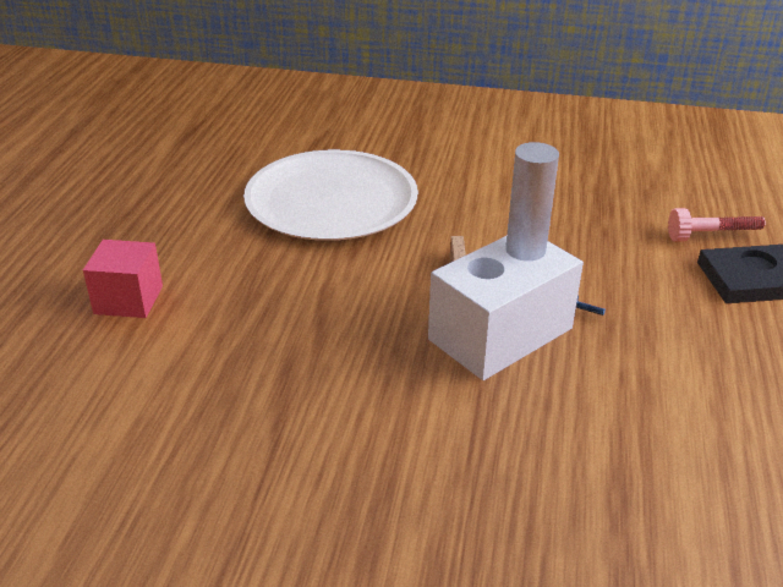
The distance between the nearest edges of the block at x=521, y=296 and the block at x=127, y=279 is 18.2 centimeters.
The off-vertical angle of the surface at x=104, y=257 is 90°.
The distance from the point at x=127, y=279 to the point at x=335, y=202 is 18.8 centimeters.
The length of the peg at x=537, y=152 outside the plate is 6.7 centimeters.
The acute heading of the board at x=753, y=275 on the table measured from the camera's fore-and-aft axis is 82°.
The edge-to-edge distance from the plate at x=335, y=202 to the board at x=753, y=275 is 20.7 centimeters.
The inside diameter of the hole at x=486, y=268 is 2.2 centimeters.
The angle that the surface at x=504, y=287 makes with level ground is 0°.
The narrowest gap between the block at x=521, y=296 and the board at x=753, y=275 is 10.9 centimeters.
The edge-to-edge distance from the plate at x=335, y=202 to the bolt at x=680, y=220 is 18.6 centimeters.
